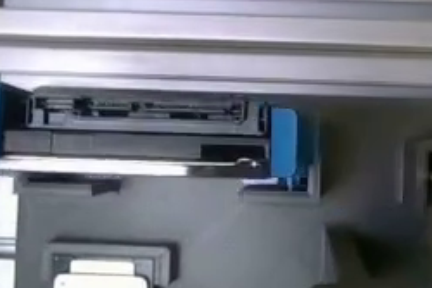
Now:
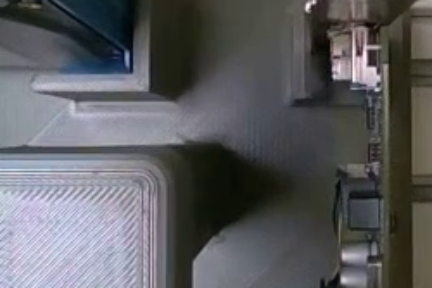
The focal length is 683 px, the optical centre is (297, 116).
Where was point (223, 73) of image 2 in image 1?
[353, 178]
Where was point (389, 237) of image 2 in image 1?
out of view
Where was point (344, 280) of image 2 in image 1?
out of view
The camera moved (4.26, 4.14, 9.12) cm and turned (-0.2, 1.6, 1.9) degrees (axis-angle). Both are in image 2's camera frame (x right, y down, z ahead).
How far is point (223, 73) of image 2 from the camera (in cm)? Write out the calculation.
Same point in image 1: (353, 178)
Lens distortion: small
Corrected for the turn = (353, 178) rotated by (0.2, -1.6, -1.9) degrees = (336, 174)
Parallax in x = 336 - 223 = 113 px
Pixels from centre = 336 - 297 = 39 px
Depth = (focal length * move right - pixels from centre * move ahead) / parallax = (683 * 4.26 - 39 * 9.12) / 113 = (2909.58 - 355.68) / 113 = 2553.9 / 113 = 22.6 cm
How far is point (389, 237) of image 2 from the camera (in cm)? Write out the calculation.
Same point in image 1: out of view, so can't triangulate
Depth ~ 15.4 cm
